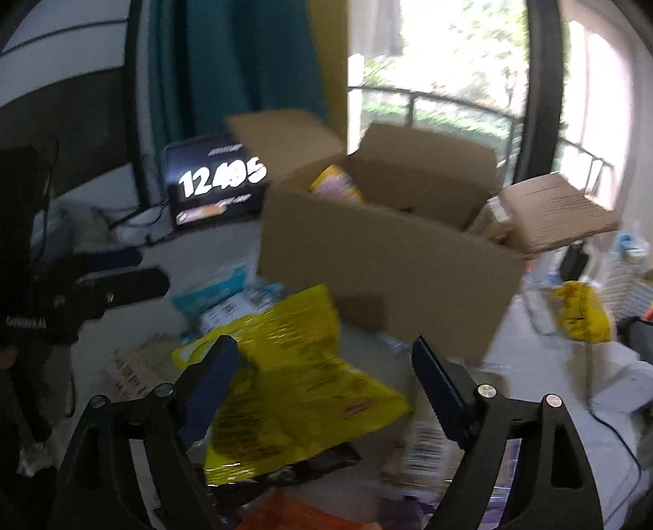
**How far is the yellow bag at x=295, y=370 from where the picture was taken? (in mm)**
About 125 millimeters.

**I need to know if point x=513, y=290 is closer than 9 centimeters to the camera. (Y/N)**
N.

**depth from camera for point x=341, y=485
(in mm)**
About 133 millimeters.

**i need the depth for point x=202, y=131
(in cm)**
About 49.4 centimeters.

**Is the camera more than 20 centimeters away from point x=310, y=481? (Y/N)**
N.

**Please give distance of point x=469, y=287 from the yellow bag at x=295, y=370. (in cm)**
About 16.0 centimeters.

